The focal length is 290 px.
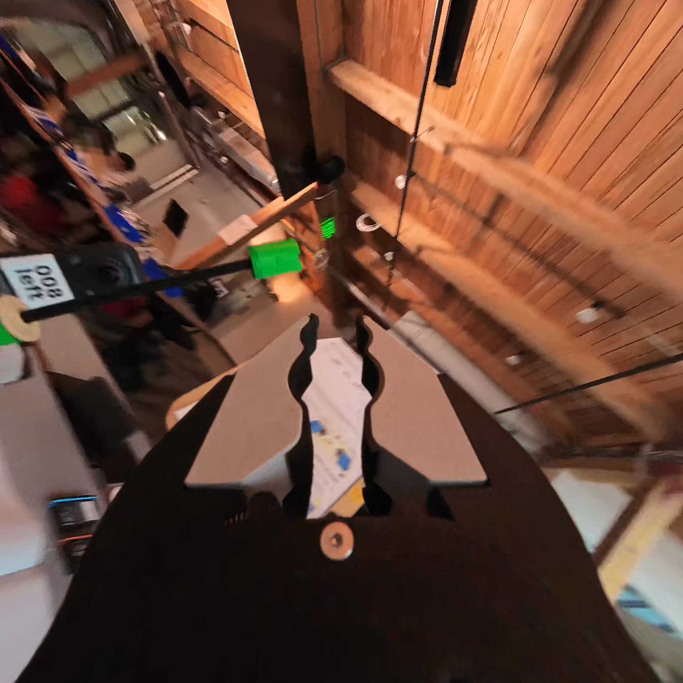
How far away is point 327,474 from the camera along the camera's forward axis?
48.6 cm

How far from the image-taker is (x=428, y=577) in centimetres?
4.6

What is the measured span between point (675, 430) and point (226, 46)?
7320 millimetres

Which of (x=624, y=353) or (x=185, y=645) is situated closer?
(x=185, y=645)

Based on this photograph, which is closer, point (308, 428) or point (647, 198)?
point (308, 428)

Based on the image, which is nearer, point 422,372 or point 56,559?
point 422,372

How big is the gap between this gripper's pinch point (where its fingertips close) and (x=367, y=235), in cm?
490.0

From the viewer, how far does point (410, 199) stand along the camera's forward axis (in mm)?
3456

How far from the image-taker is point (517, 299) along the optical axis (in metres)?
3.13

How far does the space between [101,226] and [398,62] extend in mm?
2945

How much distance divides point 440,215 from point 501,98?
1219 mm

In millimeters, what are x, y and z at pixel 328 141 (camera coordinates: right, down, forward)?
(-158, -2434, 3480)

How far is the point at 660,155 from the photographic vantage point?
1.67 metres

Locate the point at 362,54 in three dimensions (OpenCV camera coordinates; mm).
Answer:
(200, -2717, 2713)

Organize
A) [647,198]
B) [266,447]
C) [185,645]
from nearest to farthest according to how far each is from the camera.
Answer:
[185,645] < [266,447] < [647,198]

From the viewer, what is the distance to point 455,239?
10.879 ft

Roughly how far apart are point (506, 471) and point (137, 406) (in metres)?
2.73

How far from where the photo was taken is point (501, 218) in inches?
106.67

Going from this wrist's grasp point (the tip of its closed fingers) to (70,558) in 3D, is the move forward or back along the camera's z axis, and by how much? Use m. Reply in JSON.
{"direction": "forward", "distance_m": 0.180}

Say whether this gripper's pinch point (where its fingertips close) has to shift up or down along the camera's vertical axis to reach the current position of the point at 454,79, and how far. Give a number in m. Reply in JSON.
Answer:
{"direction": "up", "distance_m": 1.721}

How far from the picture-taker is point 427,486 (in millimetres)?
63

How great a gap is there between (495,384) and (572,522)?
5054 mm

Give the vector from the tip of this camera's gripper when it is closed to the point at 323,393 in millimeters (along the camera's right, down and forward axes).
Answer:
(-34, 118, 423)

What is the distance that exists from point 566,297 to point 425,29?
2522mm

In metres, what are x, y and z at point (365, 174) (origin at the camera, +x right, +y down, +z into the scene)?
(0.316, -2.201, 3.768)

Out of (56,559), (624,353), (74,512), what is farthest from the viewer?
(624,353)

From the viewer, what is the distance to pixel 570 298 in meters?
2.69
